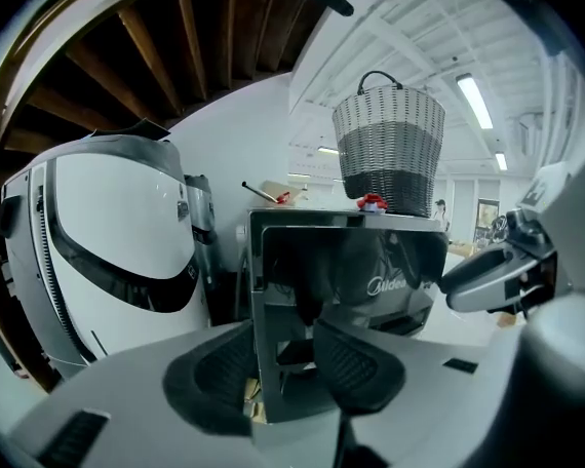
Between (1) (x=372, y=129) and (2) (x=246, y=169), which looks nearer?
(1) (x=372, y=129)

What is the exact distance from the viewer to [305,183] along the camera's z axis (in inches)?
184.94

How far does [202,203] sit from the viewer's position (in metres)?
0.969

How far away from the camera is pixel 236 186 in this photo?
149.0cm

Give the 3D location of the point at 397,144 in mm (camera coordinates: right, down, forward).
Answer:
(322, -276, 393)

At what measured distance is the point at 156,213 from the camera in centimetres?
29.8

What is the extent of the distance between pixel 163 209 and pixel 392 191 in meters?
0.655

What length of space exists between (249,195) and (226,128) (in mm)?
733

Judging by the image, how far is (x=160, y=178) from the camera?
309 millimetres

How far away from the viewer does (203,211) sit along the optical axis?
3.221ft

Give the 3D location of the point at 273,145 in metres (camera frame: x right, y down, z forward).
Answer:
(-0.193, -0.960, 1.542)

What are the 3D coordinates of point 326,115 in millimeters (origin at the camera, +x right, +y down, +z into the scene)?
(602, -2007, 2264)

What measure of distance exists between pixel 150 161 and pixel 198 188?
2.386 feet

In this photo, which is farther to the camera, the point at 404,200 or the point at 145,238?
the point at 404,200

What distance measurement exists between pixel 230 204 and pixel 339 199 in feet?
4.312

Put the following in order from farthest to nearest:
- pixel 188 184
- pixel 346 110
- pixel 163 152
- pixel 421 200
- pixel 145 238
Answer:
1. pixel 188 184
2. pixel 346 110
3. pixel 421 200
4. pixel 163 152
5. pixel 145 238

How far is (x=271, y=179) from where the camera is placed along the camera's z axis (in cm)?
162.4

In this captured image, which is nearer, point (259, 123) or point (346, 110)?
point (346, 110)

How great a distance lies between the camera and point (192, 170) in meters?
1.290

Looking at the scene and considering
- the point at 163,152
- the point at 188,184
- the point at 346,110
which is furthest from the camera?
the point at 188,184

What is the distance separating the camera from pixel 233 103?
4.144 ft

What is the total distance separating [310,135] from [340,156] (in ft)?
10.668

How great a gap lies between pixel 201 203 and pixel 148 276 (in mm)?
820
